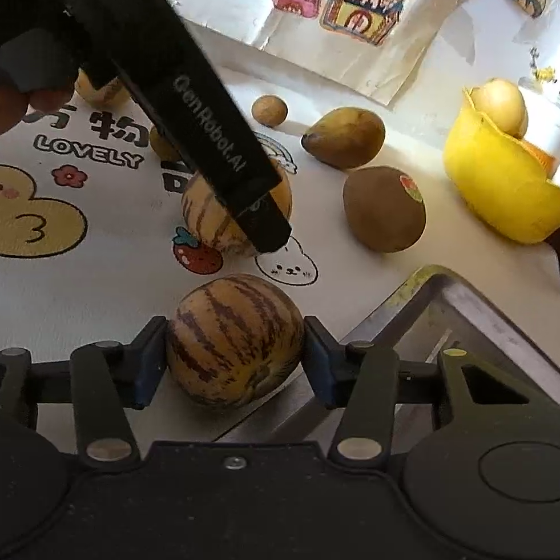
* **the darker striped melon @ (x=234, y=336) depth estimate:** 0.118 m
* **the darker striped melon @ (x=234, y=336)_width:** 0.043 m
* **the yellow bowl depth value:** 0.361 m
